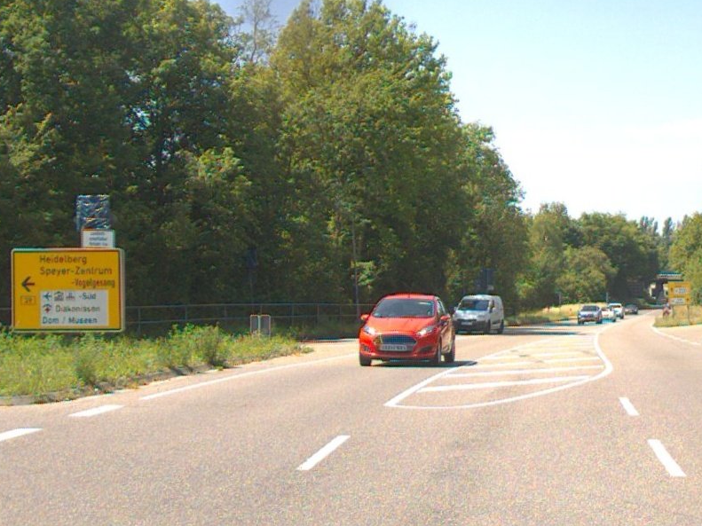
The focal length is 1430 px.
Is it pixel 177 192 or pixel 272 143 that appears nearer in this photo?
pixel 177 192

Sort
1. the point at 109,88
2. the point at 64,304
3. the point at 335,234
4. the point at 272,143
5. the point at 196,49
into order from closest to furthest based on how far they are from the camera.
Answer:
the point at 64,304, the point at 109,88, the point at 196,49, the point at 272,143, the point at 335,234

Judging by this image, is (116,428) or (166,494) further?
(116,428)

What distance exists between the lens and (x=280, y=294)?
61592 millimetres

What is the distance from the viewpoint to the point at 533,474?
11651 mm

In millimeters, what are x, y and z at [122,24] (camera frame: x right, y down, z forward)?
(-7901, -7911, 51568)

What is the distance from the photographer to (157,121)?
63.7 meters

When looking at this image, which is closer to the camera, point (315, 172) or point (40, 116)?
point (40, 116)

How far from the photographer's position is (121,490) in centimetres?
1083

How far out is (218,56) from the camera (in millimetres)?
59747

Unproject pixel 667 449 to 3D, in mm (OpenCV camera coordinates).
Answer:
(3026, 1708, 13477)

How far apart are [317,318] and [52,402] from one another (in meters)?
45.4

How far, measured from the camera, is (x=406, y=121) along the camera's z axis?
67922 millimetres

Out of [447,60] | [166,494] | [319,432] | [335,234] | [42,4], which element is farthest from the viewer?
[447,60]

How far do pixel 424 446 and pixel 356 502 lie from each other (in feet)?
12.4

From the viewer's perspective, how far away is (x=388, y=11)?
73549 millimetres

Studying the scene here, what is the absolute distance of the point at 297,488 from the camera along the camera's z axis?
1089cm

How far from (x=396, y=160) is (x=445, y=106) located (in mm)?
4784

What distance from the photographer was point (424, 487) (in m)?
11.0

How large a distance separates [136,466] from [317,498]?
2551 millimetres

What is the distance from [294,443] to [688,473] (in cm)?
421

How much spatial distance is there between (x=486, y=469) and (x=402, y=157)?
60593 millimetres

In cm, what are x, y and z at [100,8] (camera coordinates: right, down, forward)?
(-796, -781, 4765)
